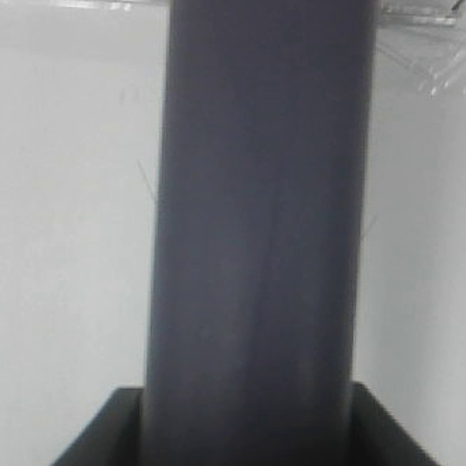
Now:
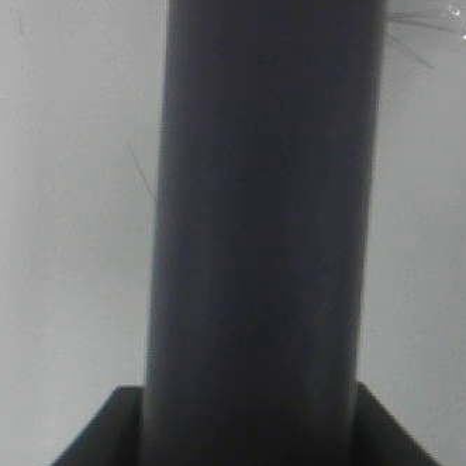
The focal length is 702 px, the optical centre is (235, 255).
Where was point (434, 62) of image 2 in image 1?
[408, 102]
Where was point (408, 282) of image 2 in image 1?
[406, 257]
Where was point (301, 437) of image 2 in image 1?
moved
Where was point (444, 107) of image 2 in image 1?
[419, 132]
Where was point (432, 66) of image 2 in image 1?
[408, 105]
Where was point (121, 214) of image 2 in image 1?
hidden
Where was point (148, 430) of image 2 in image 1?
on the gripper
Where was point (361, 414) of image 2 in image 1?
on the gripper
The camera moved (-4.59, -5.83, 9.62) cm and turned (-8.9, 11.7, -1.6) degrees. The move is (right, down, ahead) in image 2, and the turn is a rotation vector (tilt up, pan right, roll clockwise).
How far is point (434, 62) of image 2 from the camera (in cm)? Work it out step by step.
Same point in image 1: (408, 102)
Lens distortion: small
Corrected for the turn = (408, 102) rotated by (8.9, -11.7, 1.6) degrees = (271, -8)
Disparity in x = 271 - 434 = -163 px
Pixels from centre = 271 - 235 = 36 px
Depth = (focal length · move right - pixels from centre · move ahead) / disparity = (702 · (-4.59) - 36 · 9.62) / (-163) = (-3222.18 - 346.32) / (-163) = -3568.5 / (-163) = 21.9 cm
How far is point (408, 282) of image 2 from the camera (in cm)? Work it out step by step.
Same point in image 1: (406, 257)
Lens distortion: small
Corrected for the turn = (406, 257) rotated by (8.9, -11.7, 1.6) degrees = (262, 151)
Disparity in x = 262 - 408 = -146 px
Pixels from centre = 262 - 235 = 27 px
Depth = (focal length · move right - pixels from centre · move ahead) / disparity = (702 · (-4.59) - 27 · 9.62) / (-146) = (-3222.18 - 259.74) / (-146) = -3481.92 / (-146) = 23.8 cm
